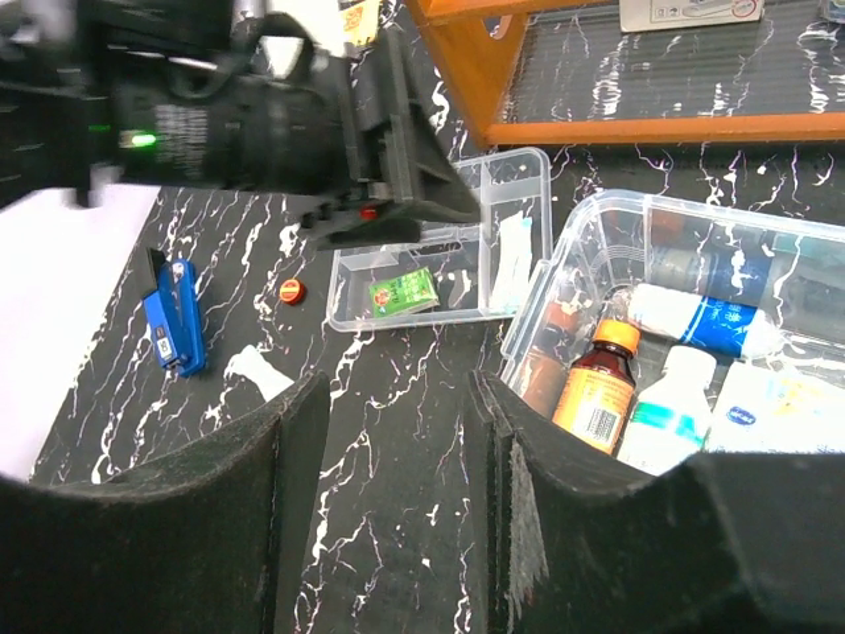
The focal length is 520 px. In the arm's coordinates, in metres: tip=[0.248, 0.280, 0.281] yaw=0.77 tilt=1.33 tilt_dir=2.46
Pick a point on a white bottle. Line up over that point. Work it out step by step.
White bottle: at (670, 422)
Spot straight below the gripper: (567, 480)
Error right in the picture ≈ 0.072 m
Error up in the picture ≈ 0.024 m
Picture right, in the arm's axes = (cos(yaw), sin(yaw)) = (cos(0.77), sin(0.77)) = (0.718, 0.696)
Picture up, in the arm's axes = (-sin(yaw), cos(yaw)) = (-0.696, 0.718)
Move = error right * picture right + error up * picture up = 0.072 * (0.718, 0.696) + 0.024 * (-0.696, 0.718) = (0.035, 0.067) m
Goal = tip + move = (0.248, 0.280) + (0.035, 0.067) = (0.283, 0.347) m
Length of the move = sqrt(0.035^2 + 0.067^2) = 0.076 m
Lined up before moving (within 0.02 m)? 0.076 >= 0.02, so no
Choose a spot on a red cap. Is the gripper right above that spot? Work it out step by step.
Red cap: at (292, 291)
Spot straight below the gripper: (567, 480)
Error right in the picture ≈ -0.247 m
Error up in the picture ≈ 0.198 m
Picture right, in the arm's axes = (cos(yaw), sin(yaw)) = (cos(0.77), sin(0.77)) = (0.718, 0.696)
Picture up, in the arm's axes = (-sin(yaw), cos(yaw)) = (-0.696, 0.718)
Move = error right * picture right + error up * picture up = -0.247 * (0.718, 0.696) + 0.198 * (-0.696, 0.718) = (-0.315, -0.030) m
Goal = tip + move = (0.248, 0.280) + (-0.315, -0.030) = (-0.067, 0.250) m
Length of the move = sqrt((-0.315)^2 + (-0.030)^2) = 0.316 m
Lined up (within 0.02 m)? 0.316 >= 0.02, so no
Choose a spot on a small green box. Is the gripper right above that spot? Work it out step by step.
Small green box: at (409, 293)
Spot straight below the gripper: (567, 480)
Error right in the picture ≈ -0.109 m
Error up in the picture ≈ 0.159 m
Picture right, in the arm's axes = (cos(yaw), sin(yaw)) = (cos(0.77), sin(0.77)) = (0.718, 0.696)
Picture up, in the arm's axes = (-sin(yaw), cos(yaw)) = (-0.696, 0.718)
Move = error right * picture right + error up * picture up = -0.109 * (0.718, 0.696) + 0.159 * (-0.696, 0.718) = (-0.189, 0.038) m
Goal = tip + move = (0.248, 0.280) + (-0.189, 0.038) = (0.059, 0.318) m
Length of the move = sqrt((-0.189)^2 + 0.038^2) = 0.193 m
Lined up (within 0.02 m)? 0.193 >= 0.02, so no
